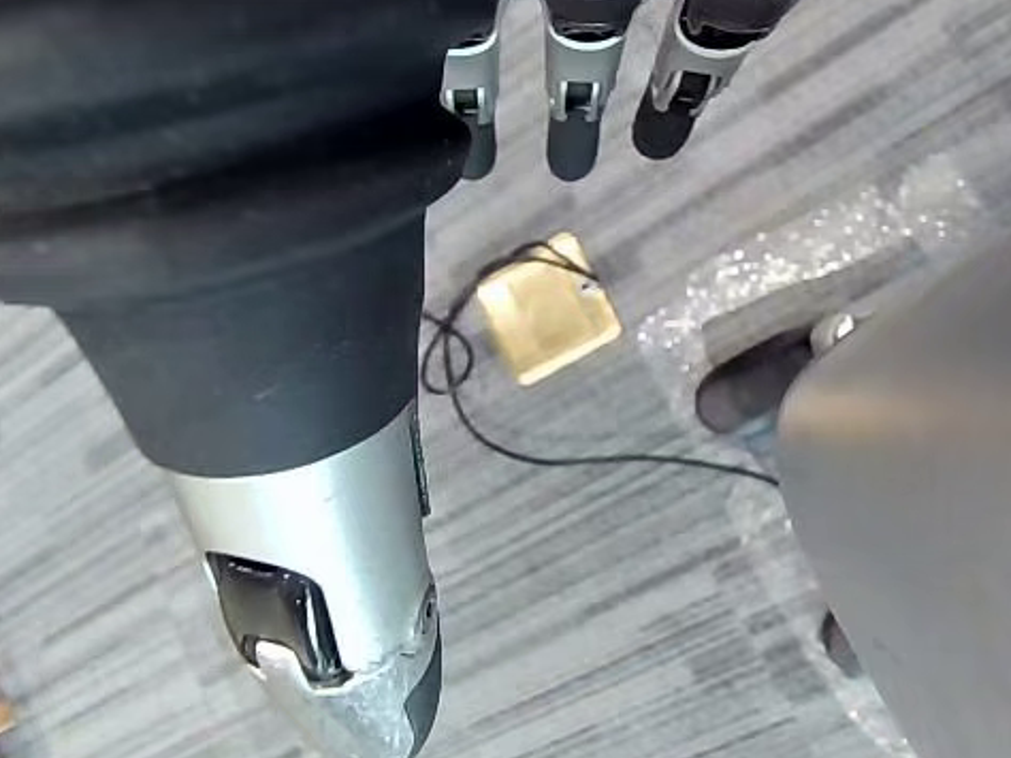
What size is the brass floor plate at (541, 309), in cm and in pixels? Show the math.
True size ~ 11.7 cm
Edge pixels: (490, 337), (595, 281)
Size in pixels = sqrt((595 - 490)**2 + (337 - 281)**2) = 119 px
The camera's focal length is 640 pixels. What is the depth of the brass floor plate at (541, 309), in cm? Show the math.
Distance from the camera = focal length * true size / size in pixels = 640 * 11.7 / 119 = 62.9 cm
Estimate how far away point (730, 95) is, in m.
0.61
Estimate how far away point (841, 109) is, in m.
0.58
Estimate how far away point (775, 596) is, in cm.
55.8
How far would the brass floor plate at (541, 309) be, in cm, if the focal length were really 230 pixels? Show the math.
Distance from the camera = focal length * true size / size in pixels = 230 * 11.7 / 119 = 22.6 cm
